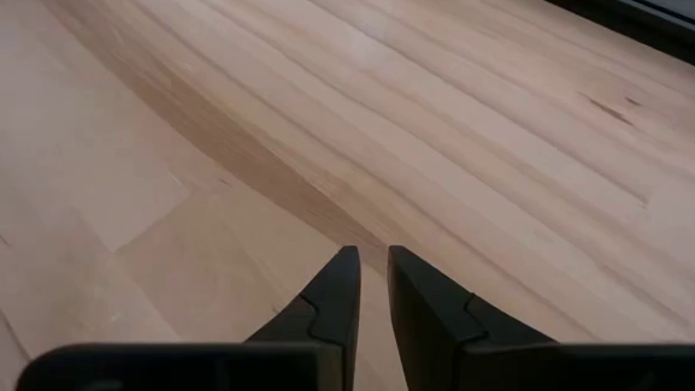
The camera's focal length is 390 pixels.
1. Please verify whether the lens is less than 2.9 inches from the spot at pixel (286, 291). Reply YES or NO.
NO.
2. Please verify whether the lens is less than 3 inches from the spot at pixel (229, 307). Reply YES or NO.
NO.
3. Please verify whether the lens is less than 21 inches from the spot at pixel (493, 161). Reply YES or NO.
YES.
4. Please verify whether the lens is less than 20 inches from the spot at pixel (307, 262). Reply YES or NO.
YES.
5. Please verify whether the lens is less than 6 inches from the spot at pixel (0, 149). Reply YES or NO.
NO.
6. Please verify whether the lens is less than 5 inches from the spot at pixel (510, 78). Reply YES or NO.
NO.
